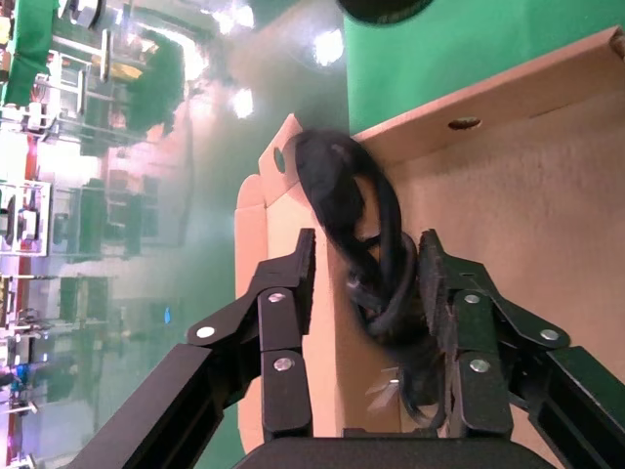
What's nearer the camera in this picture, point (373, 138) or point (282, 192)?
Point (373, 138)
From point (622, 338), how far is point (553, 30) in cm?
16.9 cm
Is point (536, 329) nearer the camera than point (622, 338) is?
Yep
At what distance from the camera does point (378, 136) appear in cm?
26.4 cm
